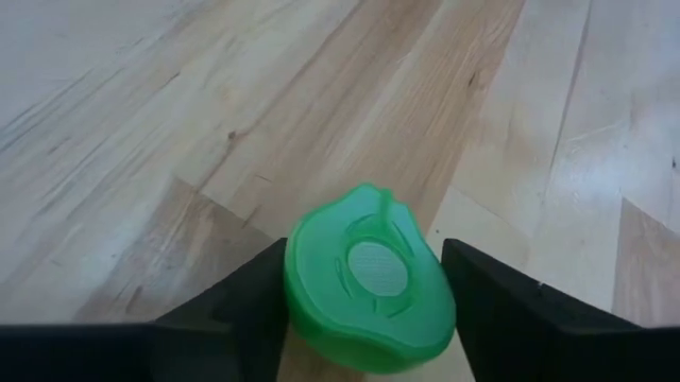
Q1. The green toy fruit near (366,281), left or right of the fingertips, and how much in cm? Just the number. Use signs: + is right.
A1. -0.4

